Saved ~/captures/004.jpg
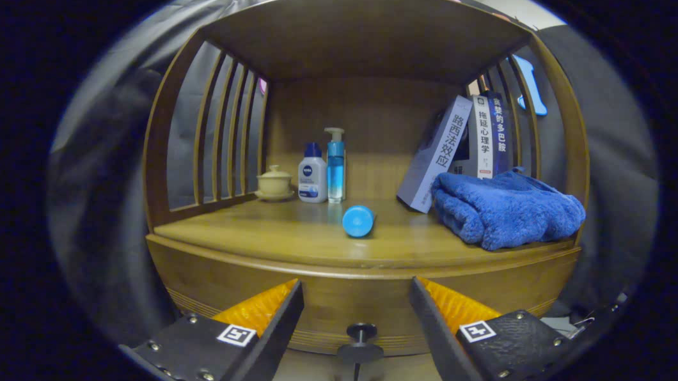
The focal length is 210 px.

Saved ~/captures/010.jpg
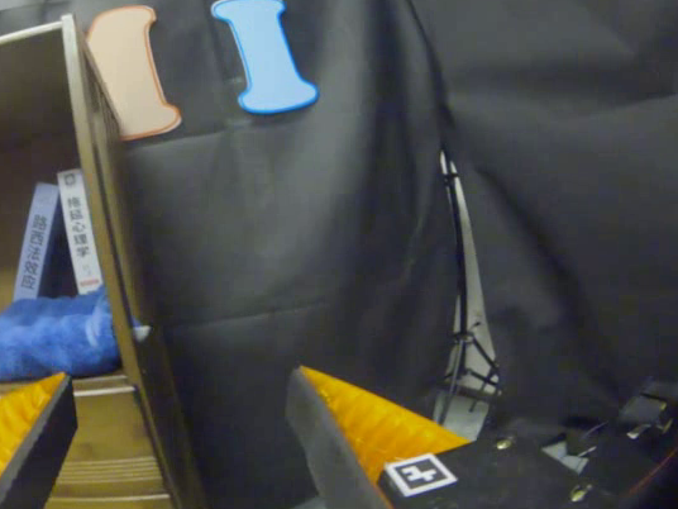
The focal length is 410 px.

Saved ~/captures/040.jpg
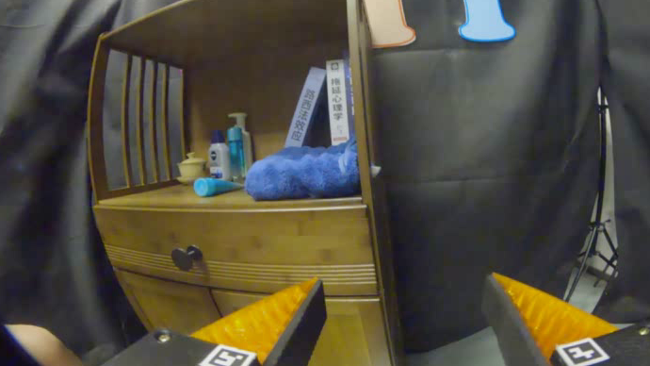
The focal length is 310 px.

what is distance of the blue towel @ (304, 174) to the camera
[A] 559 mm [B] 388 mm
[B] 388 mm
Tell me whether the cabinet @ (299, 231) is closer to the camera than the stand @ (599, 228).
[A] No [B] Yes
[B] Yes
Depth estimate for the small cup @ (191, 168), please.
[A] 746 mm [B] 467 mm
[A] 746 mm
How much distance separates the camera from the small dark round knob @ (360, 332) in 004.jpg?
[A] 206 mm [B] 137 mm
[B] 137 mm
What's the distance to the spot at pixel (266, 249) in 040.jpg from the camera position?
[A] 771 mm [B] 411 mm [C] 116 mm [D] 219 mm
[B] 411 mm
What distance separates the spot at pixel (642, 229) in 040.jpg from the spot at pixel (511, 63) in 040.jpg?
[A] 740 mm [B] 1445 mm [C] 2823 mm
[A] 740 mm
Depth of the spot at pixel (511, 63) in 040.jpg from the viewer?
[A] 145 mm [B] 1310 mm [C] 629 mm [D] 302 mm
[C] 629 mm
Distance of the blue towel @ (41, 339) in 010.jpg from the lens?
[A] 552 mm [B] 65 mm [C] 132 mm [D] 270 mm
[D] 270 mm
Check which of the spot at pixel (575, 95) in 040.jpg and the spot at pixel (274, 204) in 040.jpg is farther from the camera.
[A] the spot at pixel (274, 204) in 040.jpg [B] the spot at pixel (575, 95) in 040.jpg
[B] the spot at pixel (575, 95) in 040.jpg
